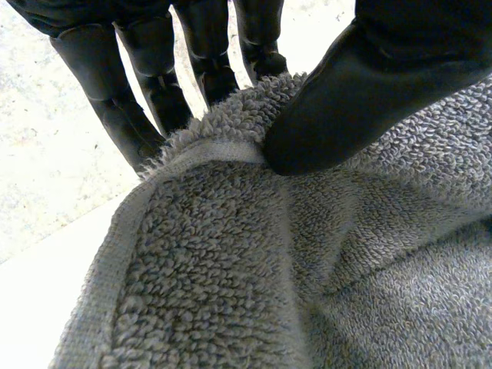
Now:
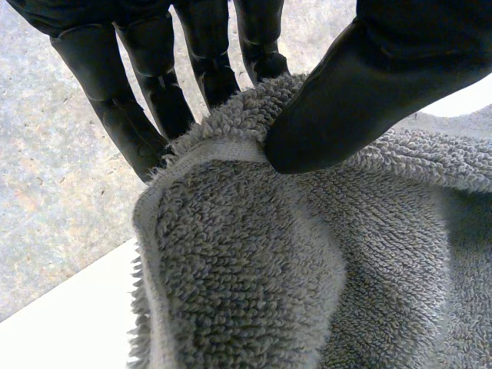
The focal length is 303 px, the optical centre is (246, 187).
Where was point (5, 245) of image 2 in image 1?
[2, 193]
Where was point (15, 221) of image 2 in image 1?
[11, 169]
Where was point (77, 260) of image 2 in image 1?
[71, 211]
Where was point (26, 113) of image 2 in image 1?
[19, 62]
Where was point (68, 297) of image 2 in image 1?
[64, 242]
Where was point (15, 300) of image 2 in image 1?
[12, 245]
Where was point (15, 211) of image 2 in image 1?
[11, 160]
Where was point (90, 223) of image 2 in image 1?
[84, 175]
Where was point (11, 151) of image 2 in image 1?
[4, 100]
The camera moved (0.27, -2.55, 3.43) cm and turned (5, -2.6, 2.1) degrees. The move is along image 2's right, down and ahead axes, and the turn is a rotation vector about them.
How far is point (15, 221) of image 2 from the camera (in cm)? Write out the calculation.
Match in image 1: (11, 169)
Lens distortion: small
Without the rotation = (11, 169) rotated by (-5, 2.6, -2.1) degrees = (32, 204)
Parallax in x = 32 - 15 = 17 px
Pixels from centre = 32 - 246 = -214 px
Depth = (focal length * move right - pixels from centre * move ahead) / parallax = (303 * 0.27 - (-214) * 3.43) / 17 = (81.81 - (-734.02)) / 17 = 815.83 / 17 = 48.0 cm
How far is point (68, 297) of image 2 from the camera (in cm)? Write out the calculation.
Match in image 1: (64, 242)
Lens distortion: small
Without the rotation = (64, 242) rotated by (-5, 2.6, -2.1) degrees = (81, 274)
Parallax in y = 274 - 297 = -23 px
Pixels from centre = 274 - 187 = 87 px
Depth = (focal length * move down - pixels from centre * move ahead) / parallax = (303 * (-2.55) - 87 * 3.43) / (-23) = (-772.65 - 298.41) / (-23) = -1071.06 / (-23) = 46.6 cm
